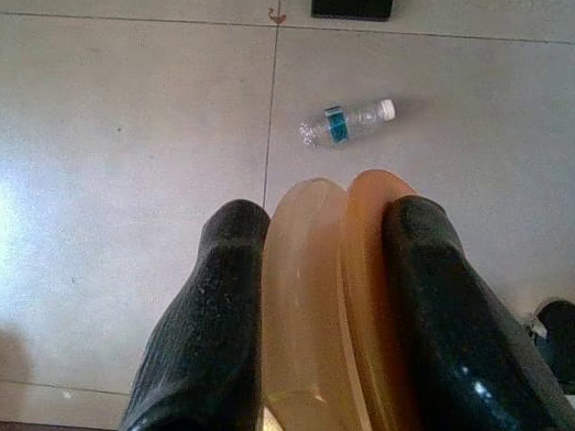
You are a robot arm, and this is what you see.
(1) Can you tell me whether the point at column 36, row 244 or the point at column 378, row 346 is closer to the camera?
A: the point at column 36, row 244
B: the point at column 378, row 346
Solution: B: the point at column 378, row 346
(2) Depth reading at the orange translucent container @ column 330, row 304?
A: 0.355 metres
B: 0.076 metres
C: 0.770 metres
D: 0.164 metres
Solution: B: 0.076 metres
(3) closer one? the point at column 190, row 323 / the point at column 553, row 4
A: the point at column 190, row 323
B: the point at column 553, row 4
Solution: A: the point at column 190, row 323
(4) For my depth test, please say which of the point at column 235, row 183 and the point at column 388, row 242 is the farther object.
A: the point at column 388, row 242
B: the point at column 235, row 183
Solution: B: the point at column 235, row 183
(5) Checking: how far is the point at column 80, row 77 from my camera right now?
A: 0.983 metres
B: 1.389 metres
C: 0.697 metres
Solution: C: 0.697 metres
